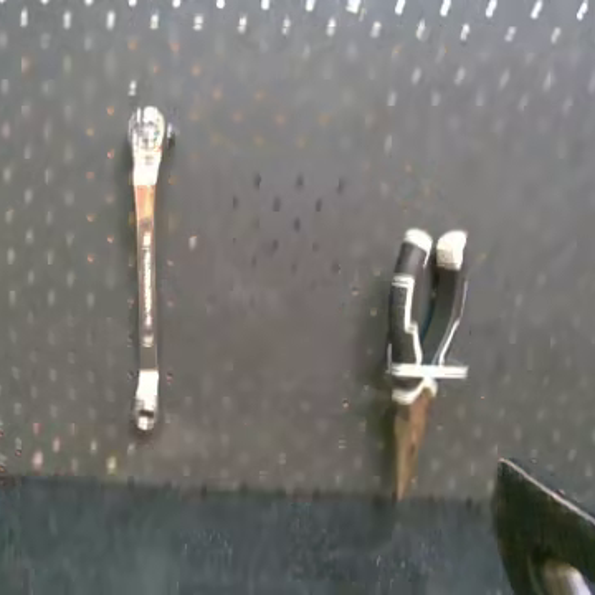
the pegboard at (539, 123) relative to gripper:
17.2 cm to the right, 2.6 cm up and 27.0 cm forward
